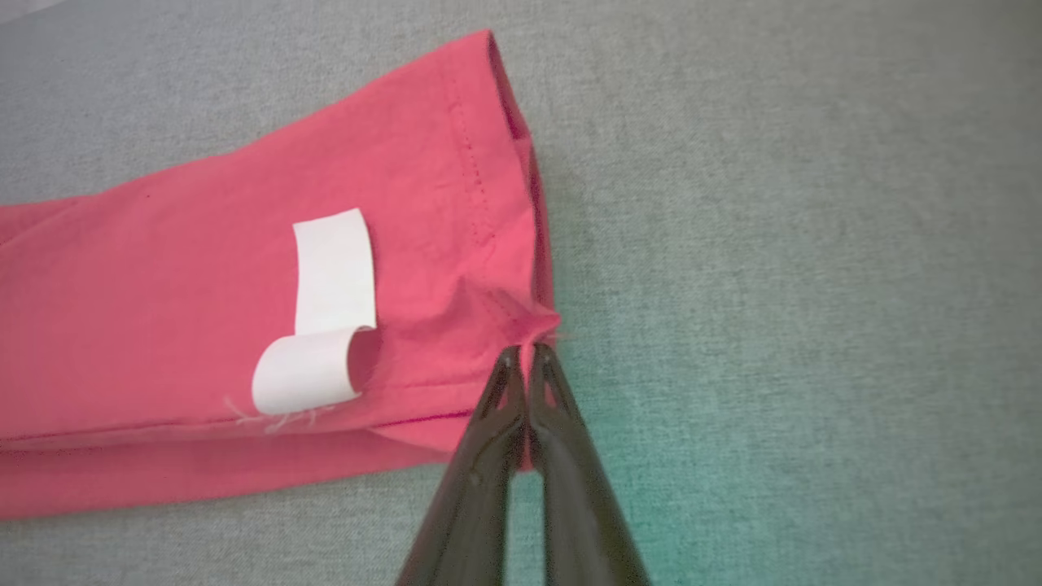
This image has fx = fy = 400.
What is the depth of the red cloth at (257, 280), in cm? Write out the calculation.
Real span ≈ 12.3 cm
Edges: (235, 151), (293, 484)
Span in pixels = √((293 - 235)² + (484 - 151)²) = 338 px
Depth = focal length × real span / span in pixels = 400 × 12.3 / 338 = 14.6 cm
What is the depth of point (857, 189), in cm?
13.7
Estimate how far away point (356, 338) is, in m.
0.124
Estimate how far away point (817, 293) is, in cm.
13.0
